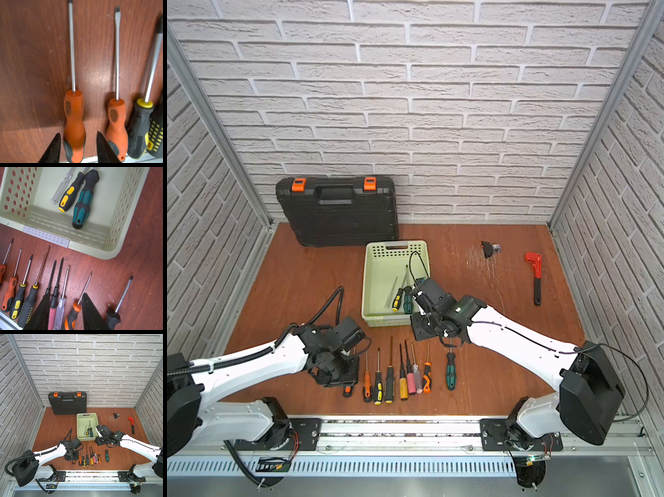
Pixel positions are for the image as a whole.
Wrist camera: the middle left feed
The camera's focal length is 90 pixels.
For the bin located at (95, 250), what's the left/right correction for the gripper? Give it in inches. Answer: right: 1.4 in
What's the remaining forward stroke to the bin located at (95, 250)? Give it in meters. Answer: about 0.044 m
